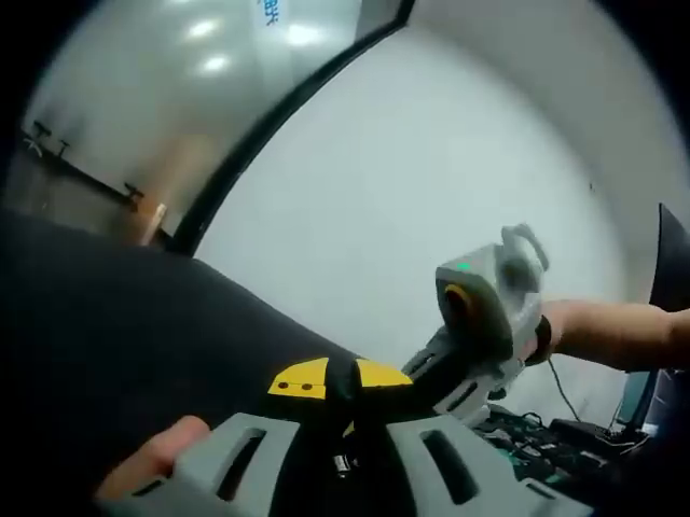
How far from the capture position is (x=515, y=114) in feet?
2.513

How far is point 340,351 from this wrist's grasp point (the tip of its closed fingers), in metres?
0.411

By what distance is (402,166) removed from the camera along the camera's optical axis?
24.97 inches

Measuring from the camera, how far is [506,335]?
108mm

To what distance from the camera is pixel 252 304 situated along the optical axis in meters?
0.461

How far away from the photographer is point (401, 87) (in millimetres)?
671

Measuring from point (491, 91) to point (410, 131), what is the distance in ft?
2.266

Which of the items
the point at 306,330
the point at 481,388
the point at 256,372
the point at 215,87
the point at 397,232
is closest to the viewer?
the point at 481,388

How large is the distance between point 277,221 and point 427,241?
0.416m

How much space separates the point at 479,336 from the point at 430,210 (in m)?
0.560

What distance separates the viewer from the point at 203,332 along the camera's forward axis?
8.48 inches

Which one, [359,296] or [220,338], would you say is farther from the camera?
[359,296]

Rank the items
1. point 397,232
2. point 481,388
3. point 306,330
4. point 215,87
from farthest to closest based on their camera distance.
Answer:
point 397,232 → point 306,330 → point 215,87 → point 481,388

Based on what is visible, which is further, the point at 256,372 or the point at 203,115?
the point at 203,115

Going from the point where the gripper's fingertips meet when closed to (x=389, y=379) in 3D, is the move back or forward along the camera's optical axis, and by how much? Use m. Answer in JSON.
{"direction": "back", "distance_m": 0.033}

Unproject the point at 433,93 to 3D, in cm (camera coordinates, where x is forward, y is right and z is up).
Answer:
(69.2, 33.6, 66.3)

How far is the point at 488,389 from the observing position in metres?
0.109

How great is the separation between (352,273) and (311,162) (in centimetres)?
32.9

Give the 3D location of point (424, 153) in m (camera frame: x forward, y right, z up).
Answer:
(0.650, 0.238, 0.337)

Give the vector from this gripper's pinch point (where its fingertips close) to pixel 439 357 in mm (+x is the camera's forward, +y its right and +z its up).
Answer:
(33, 72, -26)

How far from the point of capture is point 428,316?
608 millimetres

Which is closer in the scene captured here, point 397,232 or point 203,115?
point 203,115

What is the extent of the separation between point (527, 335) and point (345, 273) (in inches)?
19.46

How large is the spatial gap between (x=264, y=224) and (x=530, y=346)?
1.940ft

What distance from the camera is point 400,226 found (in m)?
0.616

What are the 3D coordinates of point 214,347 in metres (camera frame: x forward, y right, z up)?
(0.203, -0.148, -0.096)

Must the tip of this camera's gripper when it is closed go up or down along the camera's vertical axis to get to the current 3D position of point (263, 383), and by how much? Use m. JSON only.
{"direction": "down", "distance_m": 0.078}
